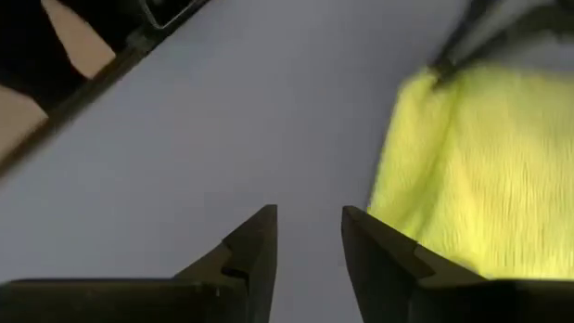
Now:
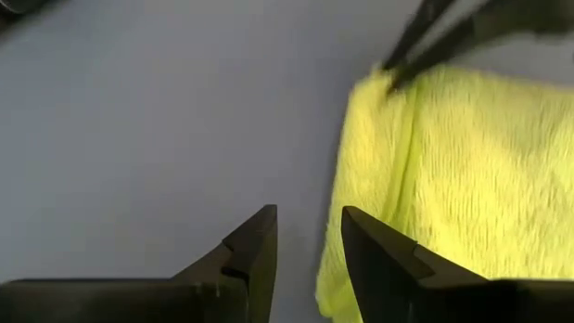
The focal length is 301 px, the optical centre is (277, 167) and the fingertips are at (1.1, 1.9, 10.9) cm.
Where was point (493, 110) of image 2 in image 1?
[534, 106]
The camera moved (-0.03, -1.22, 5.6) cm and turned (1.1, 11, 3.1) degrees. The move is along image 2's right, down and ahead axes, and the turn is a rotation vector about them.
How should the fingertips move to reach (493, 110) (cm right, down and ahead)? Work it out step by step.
Same point in image 1: (534, 106)
Lens distortion: small
With the camera's turn undone = (534, 106) rotated by (-1.1, -11, -3.1) degrees = (444, 109)
Shift in x = 444 - 493 = -49 px
Pixels from centre = 444 - 277 = 167 px
Depth = (focal length · move right - pixels from centre · move ahead) / shift = (301 · (-0.03) - 167 · 5.6) / (-49) = (-9.03 - 935.2) / (-49) = -944.23 / (-49) = 19.3 cm
Right of the camera ≈ 14.0 cm
Down from the camera ≈ -3.7 cm
Offset = (right, down, depth) - fingertips = (14.0, -3.7, 19.3) - (1.1, 1.9, 10.9) = (12.9, -5.6, 8.4) cm
Between the fingers? no
